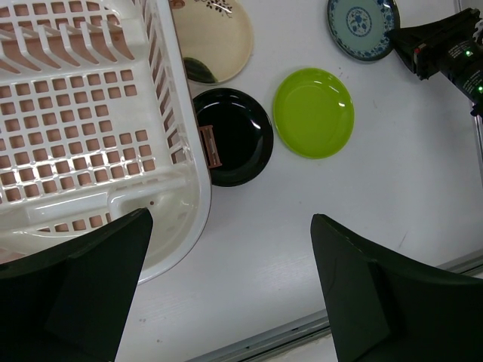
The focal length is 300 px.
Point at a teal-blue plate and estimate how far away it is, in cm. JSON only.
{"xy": [361, 26], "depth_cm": 53.1}
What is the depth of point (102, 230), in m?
0.11
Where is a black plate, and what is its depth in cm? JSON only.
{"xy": [241, 132], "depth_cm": 46.4}
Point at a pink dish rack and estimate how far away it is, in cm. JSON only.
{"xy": [174, 182], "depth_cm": 34.3}
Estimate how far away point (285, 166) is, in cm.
49.5
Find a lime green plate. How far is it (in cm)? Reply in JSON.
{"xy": [313, 112], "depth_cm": 50.2}
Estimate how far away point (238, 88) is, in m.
0.47
